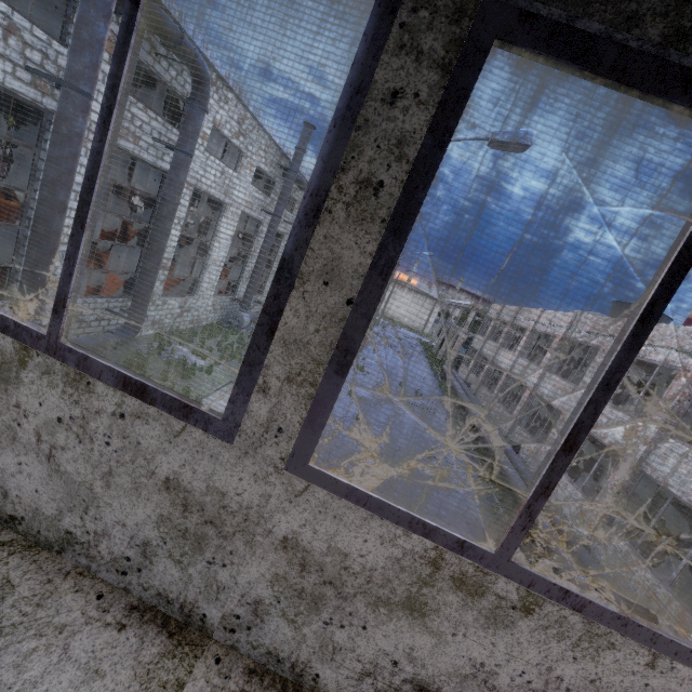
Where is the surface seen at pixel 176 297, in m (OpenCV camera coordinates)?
(-8.26, -2.35, 16.89)

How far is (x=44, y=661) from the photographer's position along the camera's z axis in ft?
3.69

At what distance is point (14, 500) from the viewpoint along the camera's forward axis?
4.66 feet

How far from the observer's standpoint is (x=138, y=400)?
1.26 meters

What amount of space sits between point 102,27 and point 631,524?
2384 centimetres

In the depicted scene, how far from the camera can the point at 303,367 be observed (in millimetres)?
1147

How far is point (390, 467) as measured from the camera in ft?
43.9

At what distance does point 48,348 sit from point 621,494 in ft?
50.2

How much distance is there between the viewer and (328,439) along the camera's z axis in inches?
530

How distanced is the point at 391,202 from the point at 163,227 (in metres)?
13.6

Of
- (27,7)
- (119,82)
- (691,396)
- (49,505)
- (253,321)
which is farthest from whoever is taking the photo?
(253,321)

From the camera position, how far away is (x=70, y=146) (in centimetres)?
820

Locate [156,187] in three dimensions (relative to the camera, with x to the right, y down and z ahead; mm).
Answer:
(-7610, -6352, 13875)

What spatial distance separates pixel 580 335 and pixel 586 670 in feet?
67.0

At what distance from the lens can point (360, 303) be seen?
3.59ft

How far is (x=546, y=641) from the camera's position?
117 centimetres

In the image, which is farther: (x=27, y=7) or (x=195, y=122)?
(x=27, y=7)

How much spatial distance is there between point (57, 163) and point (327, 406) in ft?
35.2

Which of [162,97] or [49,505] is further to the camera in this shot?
[162,97]

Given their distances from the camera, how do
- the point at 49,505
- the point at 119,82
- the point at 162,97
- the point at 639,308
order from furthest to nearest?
the point at 162,97 → the point at 49,505 → the point at 119,82 → the point at 639,308

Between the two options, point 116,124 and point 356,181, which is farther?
point 116,124

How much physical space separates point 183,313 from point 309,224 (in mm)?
18794

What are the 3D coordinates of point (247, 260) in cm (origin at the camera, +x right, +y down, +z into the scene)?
(-641, -557, 2241)
